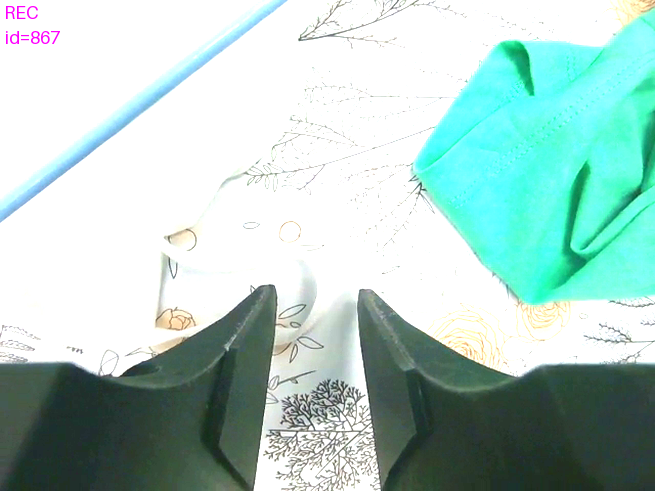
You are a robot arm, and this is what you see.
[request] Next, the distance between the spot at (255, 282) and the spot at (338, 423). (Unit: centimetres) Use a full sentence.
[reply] The spot at (255, 282) and the spot at (338, 423) sit about 6.7 centimeters from each other.
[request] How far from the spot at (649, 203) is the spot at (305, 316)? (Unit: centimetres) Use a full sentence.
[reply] The spot at (649, 203) lies at a distance from the spot at (305, 316) of about 14.2 centimeters.
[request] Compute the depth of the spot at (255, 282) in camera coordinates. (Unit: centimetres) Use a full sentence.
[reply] In this image, the depth of the spot at (255, 282) is roughly 15.2 centimeters.
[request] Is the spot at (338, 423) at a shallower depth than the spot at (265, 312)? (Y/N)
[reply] N
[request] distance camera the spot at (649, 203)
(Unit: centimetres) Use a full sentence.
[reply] The spot at (649, 203) appears at a camera distance of 15.5 centimeters.
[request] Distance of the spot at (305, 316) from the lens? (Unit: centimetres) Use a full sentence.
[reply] The distance from the camera to the spot at (305, 316) comes out to 15.6 centimeters.
